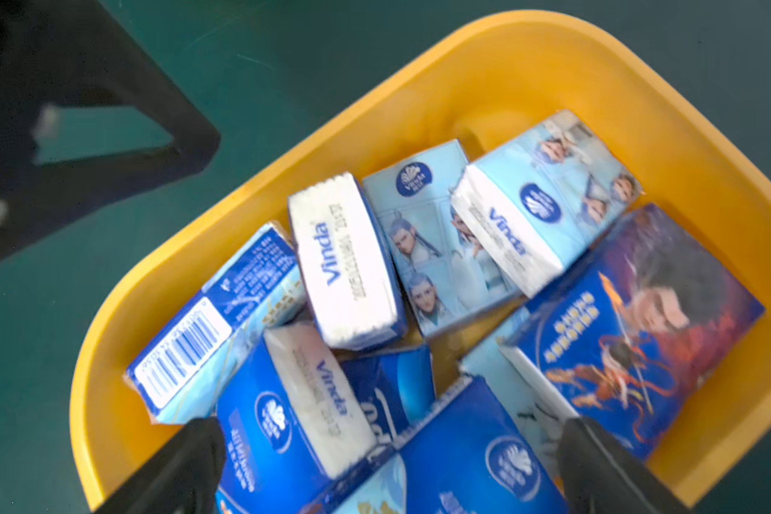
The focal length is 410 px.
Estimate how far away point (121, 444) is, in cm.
14.9
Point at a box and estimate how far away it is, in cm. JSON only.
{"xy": [733, 160], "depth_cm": 15.3}
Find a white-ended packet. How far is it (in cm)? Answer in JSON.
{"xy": [348, 261], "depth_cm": 14.9}
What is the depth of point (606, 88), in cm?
17.8
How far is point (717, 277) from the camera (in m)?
0.151
